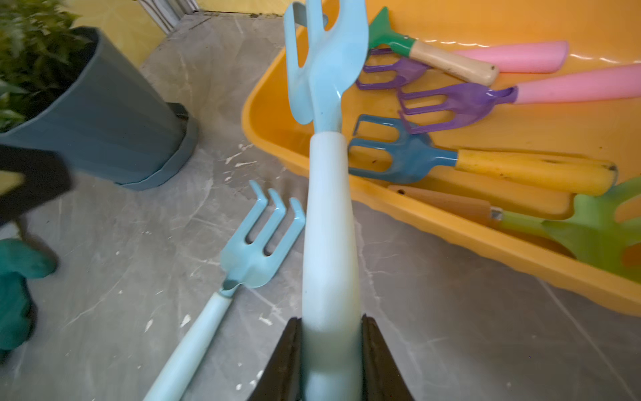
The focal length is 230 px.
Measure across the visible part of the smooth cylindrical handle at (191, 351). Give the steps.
Actual span ≈ 2.3 cm
Opposite edges: (179, 344), (201, 358)
Apparent span = √((201 - 179)² + (358 - 344)²) = 26 px
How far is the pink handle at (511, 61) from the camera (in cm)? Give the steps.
Actual span ≈ 2.6 cm
Opposite edges: (510, 45), (513, 72)
Apparent span = √((513 - 510)² + (72 - 45)²) = 27 px
Distance from the camera = focal length × actual span / apparent span = 230 × 2.6 / 27 = 22.1 cm
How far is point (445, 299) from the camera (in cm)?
17.5
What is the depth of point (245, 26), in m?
0.418
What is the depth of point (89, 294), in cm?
26.1
